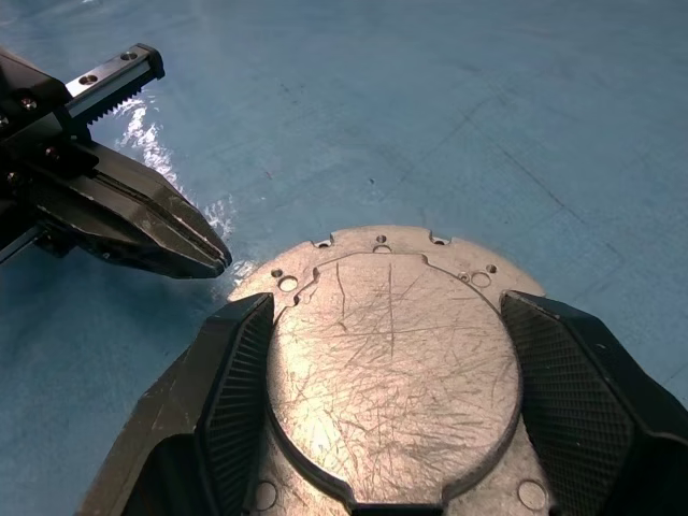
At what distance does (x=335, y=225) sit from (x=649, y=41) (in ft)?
0.810

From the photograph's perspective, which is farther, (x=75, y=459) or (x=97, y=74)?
(x=97, y=74)

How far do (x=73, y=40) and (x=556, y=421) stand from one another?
1.450 feet

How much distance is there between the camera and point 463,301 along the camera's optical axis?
100 mm

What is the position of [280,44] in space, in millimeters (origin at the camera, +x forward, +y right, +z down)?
(309, -42, -155)

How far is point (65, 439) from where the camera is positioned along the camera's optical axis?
133mm

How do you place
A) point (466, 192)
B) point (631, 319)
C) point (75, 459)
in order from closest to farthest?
point (75, 459)
point (631, 319)
point (466, 192)

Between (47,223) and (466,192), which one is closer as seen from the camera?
(47,223)

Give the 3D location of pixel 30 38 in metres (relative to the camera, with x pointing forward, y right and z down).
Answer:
(0.374, -0.269, -0.193)

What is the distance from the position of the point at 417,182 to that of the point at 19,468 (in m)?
0.185

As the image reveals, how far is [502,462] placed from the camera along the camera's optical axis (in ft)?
0.263

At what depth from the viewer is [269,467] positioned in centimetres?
8.3

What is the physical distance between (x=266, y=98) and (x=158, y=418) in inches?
9.41

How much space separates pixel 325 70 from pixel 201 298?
18.7 centimetres

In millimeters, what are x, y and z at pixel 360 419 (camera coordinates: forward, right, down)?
(81, 4, 31)

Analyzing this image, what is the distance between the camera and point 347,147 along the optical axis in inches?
9.06

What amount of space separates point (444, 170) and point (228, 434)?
6.83 inches

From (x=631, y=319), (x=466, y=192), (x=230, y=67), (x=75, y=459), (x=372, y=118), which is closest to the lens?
(x=75, y=459)

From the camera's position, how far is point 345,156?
0.226 meters

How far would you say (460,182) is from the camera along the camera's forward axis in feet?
0.673

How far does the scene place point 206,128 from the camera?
0.251m

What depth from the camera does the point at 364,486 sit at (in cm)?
7.2

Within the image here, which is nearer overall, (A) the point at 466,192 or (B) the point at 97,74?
(B) the point at 97,74
